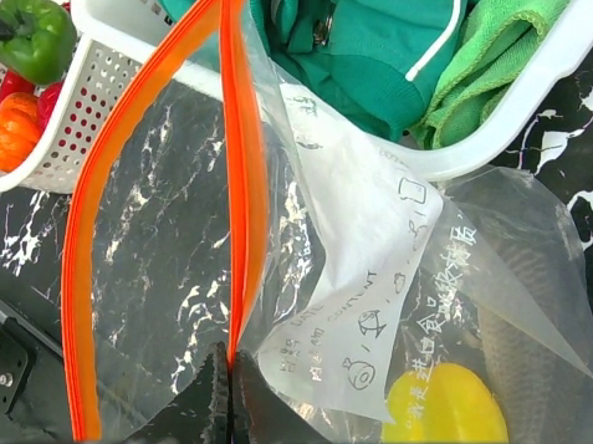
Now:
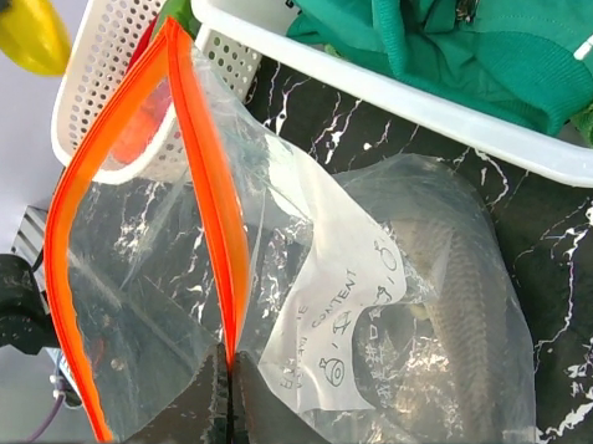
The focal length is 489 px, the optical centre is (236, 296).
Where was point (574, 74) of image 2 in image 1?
[407, 92]
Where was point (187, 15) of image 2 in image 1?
[67, 25]
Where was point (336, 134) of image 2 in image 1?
[217, 144]
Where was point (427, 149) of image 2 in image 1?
hidden
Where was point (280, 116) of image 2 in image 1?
[164, 126]
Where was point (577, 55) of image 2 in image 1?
[408, 77]
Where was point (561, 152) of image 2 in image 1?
[396, 153]
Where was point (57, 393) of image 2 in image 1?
out of view
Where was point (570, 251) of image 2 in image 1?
hidden
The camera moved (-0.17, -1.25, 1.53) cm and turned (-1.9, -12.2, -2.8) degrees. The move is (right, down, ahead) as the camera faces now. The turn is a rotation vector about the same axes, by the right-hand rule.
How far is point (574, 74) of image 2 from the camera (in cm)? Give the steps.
Same point in image 1: (407, 92)
Lens distortion: too large to triangulate
Depth by eye ~ 22.1 cm
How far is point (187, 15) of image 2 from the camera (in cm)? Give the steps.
Same point in image 1: (67, 25)
Lens distortion: small
With the camera's turn undone = (67, 25) rotated by (1.9, 12.2, 2.8) degrees = (188, 11)
Parallax in y = 11 - 15 = -4 px, too small to triangulate
Depth by eye ~ 42.6 cm
